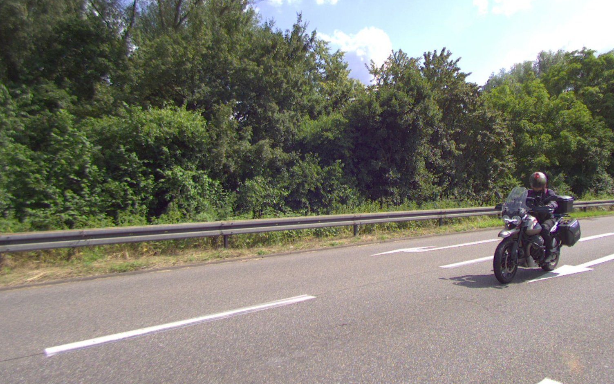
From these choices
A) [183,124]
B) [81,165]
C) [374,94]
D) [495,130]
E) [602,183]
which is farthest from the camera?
[602,183]

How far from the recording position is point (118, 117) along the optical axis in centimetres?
1296

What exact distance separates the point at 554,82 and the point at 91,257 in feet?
130

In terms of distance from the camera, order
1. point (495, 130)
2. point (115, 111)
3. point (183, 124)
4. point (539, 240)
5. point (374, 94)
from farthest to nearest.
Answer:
point (495, 130), point (374, 94), point (115, 111), point (183, 124), point (539, 240)

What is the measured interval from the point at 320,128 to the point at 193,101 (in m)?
7.06

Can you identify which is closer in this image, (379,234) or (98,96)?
(379,234)

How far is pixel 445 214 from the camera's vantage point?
13.9 metres

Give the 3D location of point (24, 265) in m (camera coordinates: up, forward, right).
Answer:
(-1.29, 7.85, -5.14)

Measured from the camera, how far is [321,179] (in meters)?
15.1

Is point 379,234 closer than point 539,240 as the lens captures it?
No

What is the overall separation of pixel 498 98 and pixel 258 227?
2543cm

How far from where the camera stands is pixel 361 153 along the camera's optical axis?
16.7m

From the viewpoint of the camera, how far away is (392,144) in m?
17.0

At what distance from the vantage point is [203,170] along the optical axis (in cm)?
1371

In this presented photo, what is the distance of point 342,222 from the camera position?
11331 millimetres

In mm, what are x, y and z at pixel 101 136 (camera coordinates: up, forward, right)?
(1652, 12831, -6245)

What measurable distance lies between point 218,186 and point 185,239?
16.4ft

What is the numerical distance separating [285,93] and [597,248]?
45.3 feet

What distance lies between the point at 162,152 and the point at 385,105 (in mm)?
8970

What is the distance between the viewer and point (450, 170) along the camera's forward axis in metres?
19.8

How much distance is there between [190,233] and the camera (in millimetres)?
8909

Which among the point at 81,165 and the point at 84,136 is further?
the point at 84,136

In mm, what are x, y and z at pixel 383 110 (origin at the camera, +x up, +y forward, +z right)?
(3265, 16630, 3195)
